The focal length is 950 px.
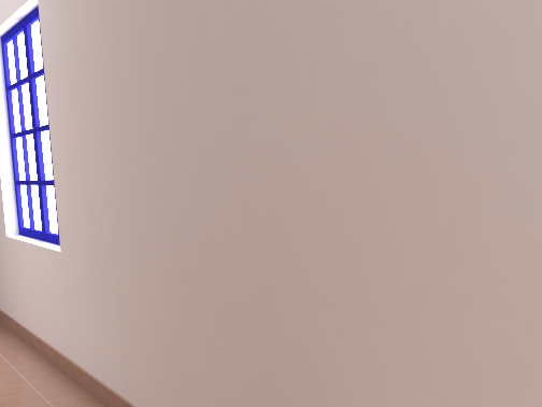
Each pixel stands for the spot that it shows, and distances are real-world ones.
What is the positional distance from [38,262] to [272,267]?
339cm

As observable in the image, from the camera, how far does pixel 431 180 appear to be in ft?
6.67

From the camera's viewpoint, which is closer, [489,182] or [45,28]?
[489,182]

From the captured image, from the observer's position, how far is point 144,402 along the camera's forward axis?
4060 millimetres

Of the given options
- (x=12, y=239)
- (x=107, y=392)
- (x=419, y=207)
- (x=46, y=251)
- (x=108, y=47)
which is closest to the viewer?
(x=419, y=207)

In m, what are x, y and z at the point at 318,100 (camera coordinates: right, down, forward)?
(0.12, -0.26, 2.43)

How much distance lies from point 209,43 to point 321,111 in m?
0.75

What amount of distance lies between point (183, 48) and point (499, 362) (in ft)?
5.78

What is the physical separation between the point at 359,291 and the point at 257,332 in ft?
2.15

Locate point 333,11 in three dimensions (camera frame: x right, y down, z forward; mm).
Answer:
(151, -464, 2324)

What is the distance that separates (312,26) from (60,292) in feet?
10.9

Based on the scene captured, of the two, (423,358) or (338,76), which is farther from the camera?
(338,76)

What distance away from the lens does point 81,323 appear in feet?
16.3

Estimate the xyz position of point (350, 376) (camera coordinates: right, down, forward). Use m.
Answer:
(0.20, 0.44, 2.43)

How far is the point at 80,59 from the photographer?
4480 mm

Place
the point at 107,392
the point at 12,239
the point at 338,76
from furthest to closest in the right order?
the point at 12,239 > the point at 107,392 > the point at 338,76

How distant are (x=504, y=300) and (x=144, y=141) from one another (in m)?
2.13

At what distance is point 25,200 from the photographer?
22.4ft

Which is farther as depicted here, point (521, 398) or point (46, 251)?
point (46, 251)

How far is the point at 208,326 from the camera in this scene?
10.8 ft

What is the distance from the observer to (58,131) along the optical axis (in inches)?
197

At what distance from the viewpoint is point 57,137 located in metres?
5.05

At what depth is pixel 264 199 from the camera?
9.13 ft
